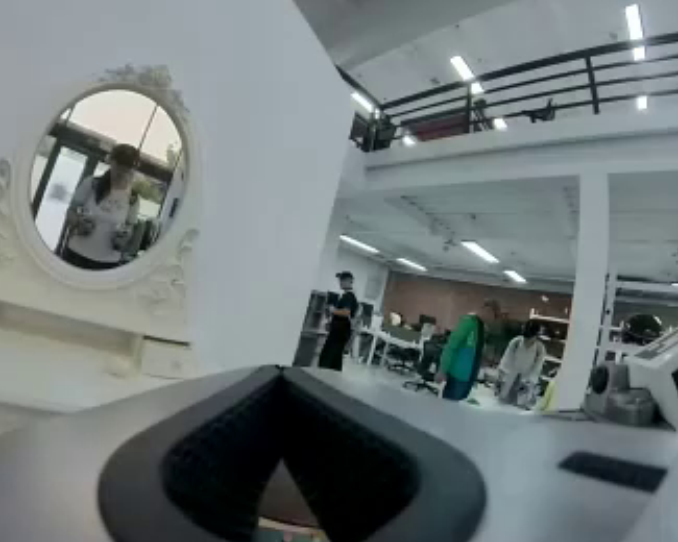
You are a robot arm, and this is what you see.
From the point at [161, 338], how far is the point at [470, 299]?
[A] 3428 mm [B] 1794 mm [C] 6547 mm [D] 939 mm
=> C
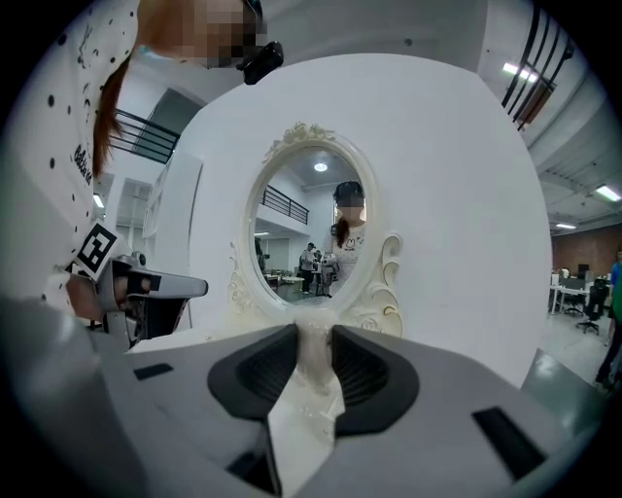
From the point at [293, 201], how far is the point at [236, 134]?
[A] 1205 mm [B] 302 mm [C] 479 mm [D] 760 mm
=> D
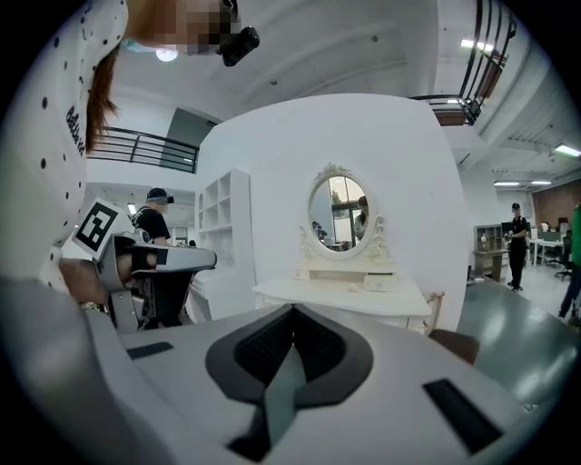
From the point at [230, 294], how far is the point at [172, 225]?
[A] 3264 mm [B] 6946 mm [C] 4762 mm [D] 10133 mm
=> A
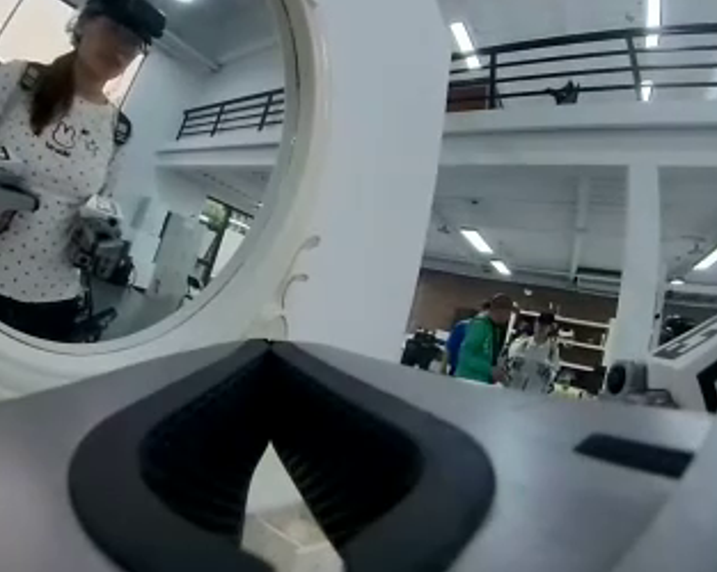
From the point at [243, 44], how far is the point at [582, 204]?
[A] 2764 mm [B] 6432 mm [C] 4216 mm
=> C
